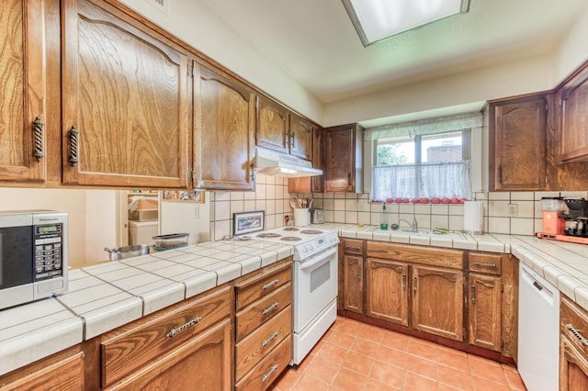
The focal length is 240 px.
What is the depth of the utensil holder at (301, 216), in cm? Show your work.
Opposite edges: (302, 207), (302, 226)
Actual size ≈ 20.9 cm
Size in pixels = 226 − 207 = 19 px
Distance = focal length × actual size / size in pixels = 240 × 20.9 / 19 = 264.0 cm
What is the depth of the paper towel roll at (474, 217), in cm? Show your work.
Opposite edges: (473, 200), (473, 234)
Actual size ≈ 29.8 cm
Size in pixels = 234 − 200 = 34 px
Distance = focal length × actual size / size in pixels = 240 × 29.8 / 34 = 210.4 cm
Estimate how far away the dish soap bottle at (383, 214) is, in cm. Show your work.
Opposite edges: (384, 201), (384, 230)
Actual size ≈ 31.6 cm
Size in pixels = 230 − 201 = 29 px
Distance = focal length × actual size / size in pixels = 240 × 31.6 / 29 = 261.5 cm
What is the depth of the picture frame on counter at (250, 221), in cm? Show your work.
Opposite edges: (232, 223), (264, 223)
Actual size ≈ 28.3 cm
Size in pixels = 264 − 232 = 32 px
Distance = focal length × actual size / size in pixels = 240 × 28.3 / 32 = 212.2 cm
